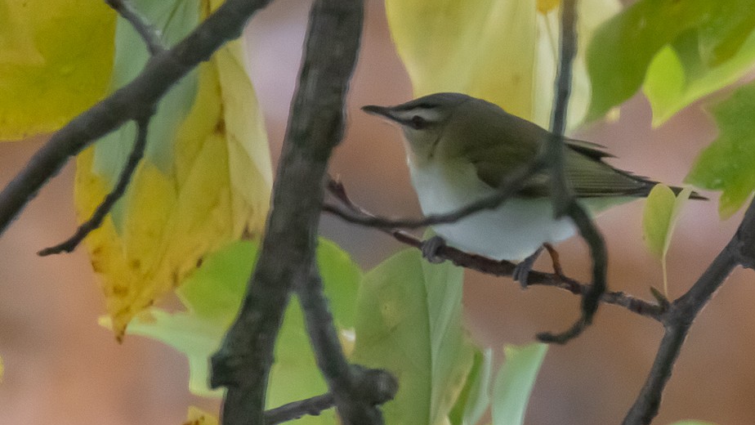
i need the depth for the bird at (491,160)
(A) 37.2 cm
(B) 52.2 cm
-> B
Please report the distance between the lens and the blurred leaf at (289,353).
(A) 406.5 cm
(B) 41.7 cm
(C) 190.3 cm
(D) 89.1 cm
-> B
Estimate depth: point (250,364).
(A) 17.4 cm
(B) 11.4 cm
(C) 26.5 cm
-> C
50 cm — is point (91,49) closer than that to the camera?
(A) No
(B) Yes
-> B
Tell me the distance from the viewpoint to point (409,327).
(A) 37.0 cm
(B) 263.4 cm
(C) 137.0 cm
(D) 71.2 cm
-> A
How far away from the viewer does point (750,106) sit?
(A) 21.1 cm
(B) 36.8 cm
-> B
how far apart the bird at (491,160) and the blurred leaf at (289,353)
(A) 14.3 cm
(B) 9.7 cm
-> A
